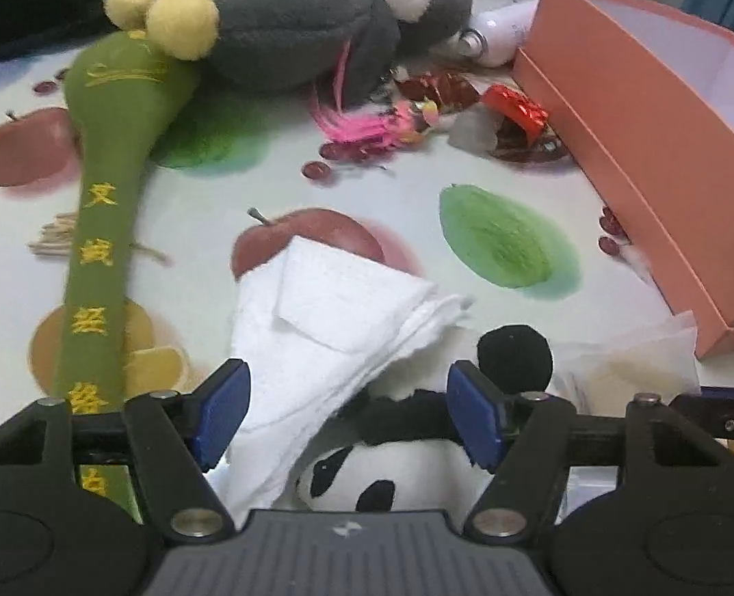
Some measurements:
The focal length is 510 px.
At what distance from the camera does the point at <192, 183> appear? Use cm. 30.1 centimeters or so.
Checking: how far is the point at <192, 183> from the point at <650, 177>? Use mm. Approximately 312 millimeters.
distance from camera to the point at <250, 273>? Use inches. Its depth is about 9.8 inches.
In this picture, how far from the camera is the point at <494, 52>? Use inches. Looks like 17.6 inches.
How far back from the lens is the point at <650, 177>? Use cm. It's about 31.7 centimeters away.
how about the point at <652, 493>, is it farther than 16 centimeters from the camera no
